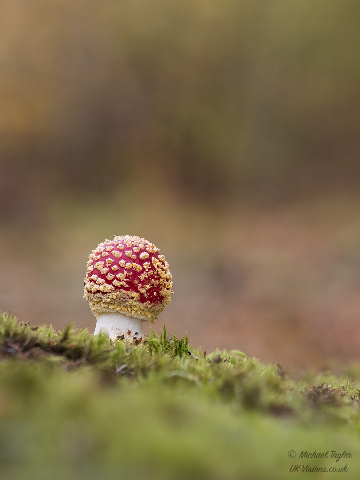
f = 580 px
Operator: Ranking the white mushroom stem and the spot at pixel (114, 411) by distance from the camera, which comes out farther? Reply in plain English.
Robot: The more distant is the white mushroom stem.
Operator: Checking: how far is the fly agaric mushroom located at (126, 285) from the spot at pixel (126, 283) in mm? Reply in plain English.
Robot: Roughly 1 mm in a straight line.
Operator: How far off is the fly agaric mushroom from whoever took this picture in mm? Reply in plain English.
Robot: It's roughly 306 mm from the lens.
